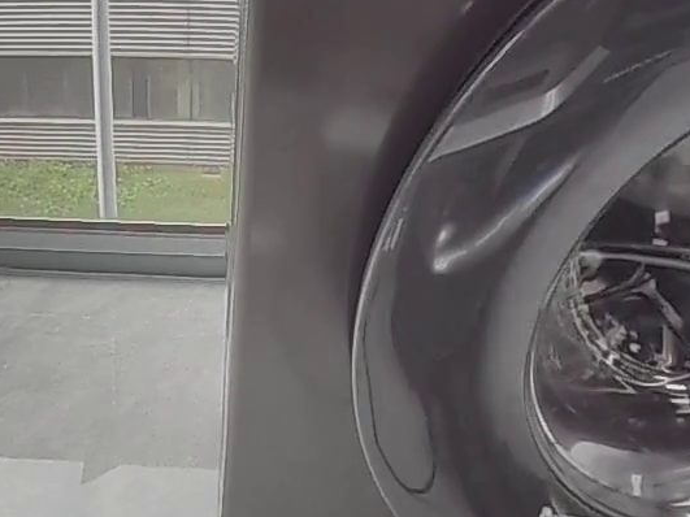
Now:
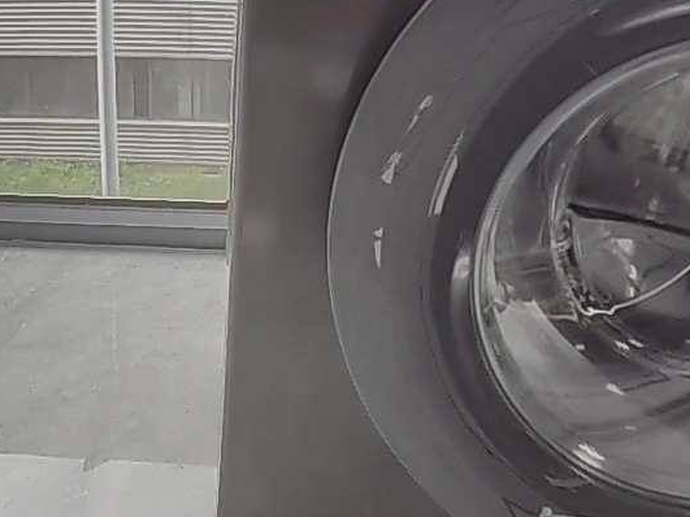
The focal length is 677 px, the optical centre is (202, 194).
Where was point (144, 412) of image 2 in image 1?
[137, 466]
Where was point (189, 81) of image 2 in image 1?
[189, 81]
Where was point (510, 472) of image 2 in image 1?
out of view
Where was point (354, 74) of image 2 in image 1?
[390, 135]
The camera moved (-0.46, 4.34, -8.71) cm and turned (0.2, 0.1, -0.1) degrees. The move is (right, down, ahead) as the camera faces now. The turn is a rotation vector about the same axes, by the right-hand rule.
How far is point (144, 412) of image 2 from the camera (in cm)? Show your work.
Match in image 1: (137, 466)
Lens distortion: too large to triangulate
Depth by eye ≈ 85.4 cm
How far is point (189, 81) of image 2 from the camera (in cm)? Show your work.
Match in image 1: (189, 81)
Lens distortion: small
Corrected for the turn = (189, 81) rotated by (-0.2, -0.1, 0.1) degrees = (188, 83)
Shift in y = 83 − 81 = 2 px, too small to triangulate
Depth by eye ≈ 114.4 cm
